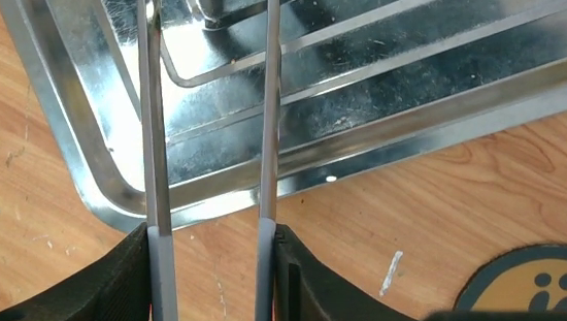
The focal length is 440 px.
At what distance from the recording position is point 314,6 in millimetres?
207

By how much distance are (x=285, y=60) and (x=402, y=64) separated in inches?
2.11

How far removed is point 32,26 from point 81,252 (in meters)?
0.121

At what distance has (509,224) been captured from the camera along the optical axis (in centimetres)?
22.6

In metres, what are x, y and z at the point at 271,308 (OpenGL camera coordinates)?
(-0.004, -0.043, -0.129)

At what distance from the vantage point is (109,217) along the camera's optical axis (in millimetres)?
220

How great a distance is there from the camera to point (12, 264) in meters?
0.238

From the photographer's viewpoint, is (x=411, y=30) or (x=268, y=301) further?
(x=411, y=30)

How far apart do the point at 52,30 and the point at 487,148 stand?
0.216 metres

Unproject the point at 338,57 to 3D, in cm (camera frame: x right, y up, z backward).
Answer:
(2.5, 4.7, -21.1)

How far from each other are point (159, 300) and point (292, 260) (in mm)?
42

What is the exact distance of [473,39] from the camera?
0.683ft

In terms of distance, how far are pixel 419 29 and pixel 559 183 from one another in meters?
0.098

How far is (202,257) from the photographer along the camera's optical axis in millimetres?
233

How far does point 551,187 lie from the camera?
222 mm

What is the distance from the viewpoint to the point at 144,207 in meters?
0.221

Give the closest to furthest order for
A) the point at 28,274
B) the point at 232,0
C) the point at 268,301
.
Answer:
the point at 268,301, the point at 232,0, the point at 28,274

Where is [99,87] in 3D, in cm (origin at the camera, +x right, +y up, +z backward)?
(-9.3, 3.7, -21.5)

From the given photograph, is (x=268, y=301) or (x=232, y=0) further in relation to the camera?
(x=232, y=0)

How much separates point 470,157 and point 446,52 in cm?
5.0

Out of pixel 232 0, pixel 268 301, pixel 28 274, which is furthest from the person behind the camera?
pixel 28 274

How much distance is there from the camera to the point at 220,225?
0.753 ft
